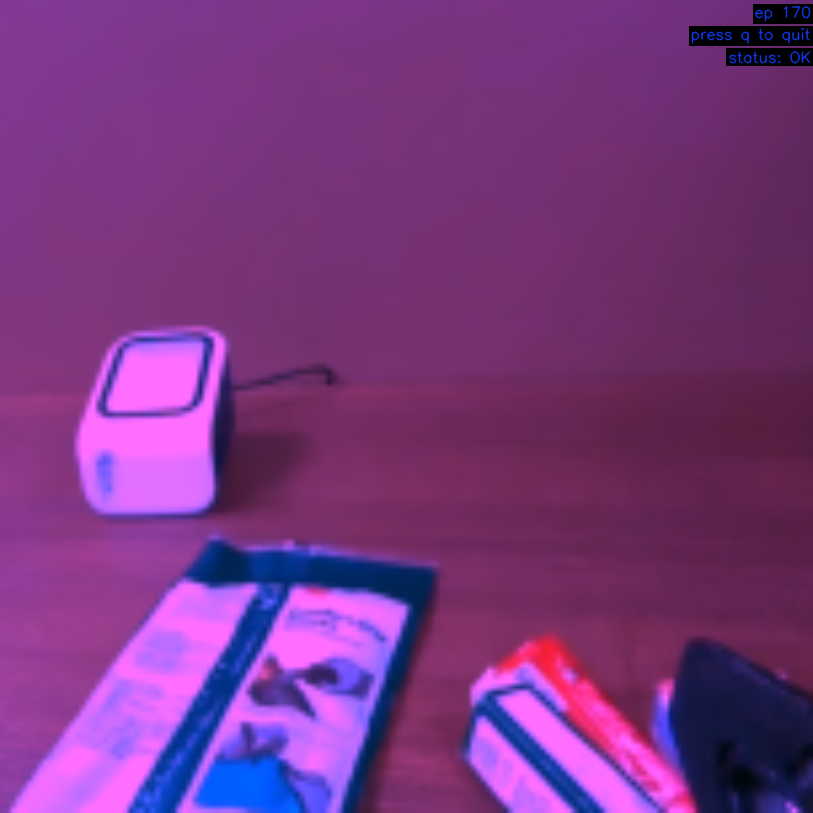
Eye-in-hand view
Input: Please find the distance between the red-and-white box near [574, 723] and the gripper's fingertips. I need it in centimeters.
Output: 22.3
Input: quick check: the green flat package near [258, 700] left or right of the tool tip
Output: left
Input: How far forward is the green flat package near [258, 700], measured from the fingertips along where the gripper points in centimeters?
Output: 15.6
